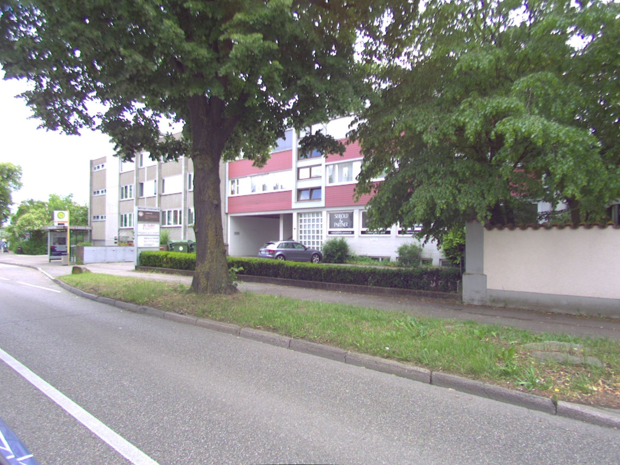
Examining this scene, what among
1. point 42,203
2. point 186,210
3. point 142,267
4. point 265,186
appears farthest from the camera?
point 42,203

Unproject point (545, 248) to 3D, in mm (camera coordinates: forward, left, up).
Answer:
(8015, -4800, -328)

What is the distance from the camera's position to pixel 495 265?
28.2 feet

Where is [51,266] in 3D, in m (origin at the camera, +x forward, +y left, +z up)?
(24.03, 16.33, -2.12)

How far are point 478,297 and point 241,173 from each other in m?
26.4

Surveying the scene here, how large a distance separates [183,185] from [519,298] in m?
33.0

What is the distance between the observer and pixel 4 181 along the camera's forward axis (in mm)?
55071

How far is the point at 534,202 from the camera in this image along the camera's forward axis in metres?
8.00

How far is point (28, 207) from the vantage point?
161 feet

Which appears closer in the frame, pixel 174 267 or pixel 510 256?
pixel 510 256

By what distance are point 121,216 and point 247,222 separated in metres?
20.3

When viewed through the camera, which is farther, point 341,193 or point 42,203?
point 42,203

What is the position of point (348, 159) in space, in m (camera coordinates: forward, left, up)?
(25.65, -2.53, 4.67)

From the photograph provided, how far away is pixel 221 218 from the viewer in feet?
30.2

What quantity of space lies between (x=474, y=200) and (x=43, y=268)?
2494cm

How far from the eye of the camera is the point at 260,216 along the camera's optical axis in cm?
3180

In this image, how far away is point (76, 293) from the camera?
38.4 feet

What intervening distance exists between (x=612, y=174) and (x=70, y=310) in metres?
11.7

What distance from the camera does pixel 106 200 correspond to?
156ft

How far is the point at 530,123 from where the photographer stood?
19.1 feet

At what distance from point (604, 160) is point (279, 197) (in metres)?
24.3

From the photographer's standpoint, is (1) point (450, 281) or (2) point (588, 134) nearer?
(2) point (588, 134)

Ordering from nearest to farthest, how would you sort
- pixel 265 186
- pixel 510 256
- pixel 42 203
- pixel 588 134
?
pixel 588 134 < pixel 510 256 < pixel 265 186 < pixel 42 203
